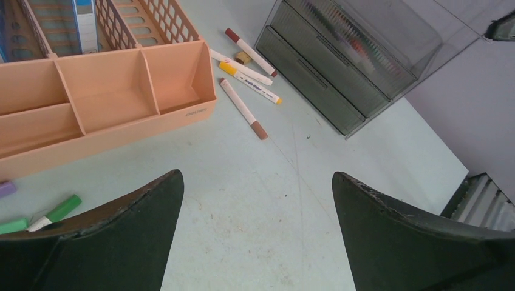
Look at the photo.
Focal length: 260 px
Q1. From the fingertips, how far forward (along the gripper axis) is the white marker at (x=231, y=71)?
A1. 0.299 metres ahead.

Q2. Do I correct left or right to get aligned with the small eraser at (x=8, y=188)?
A2. Hmm, left.

Q3. In this picture, the white marker at (x=231, y=71) is left of the gripper or right?
A3. That's left.

Q4. How far does the hand need to go straight ahead to be even with the small eraser at (x=8, y=188)?
A4. Approximately 0.045 metres.

Q5. Sideways adjustment for the drawer at (x=303, y=76)?
A5. 0.083 metres to the right.

Q6. depth of the drawer at (x=303, y=76)
A6. Around 0.469 metres.

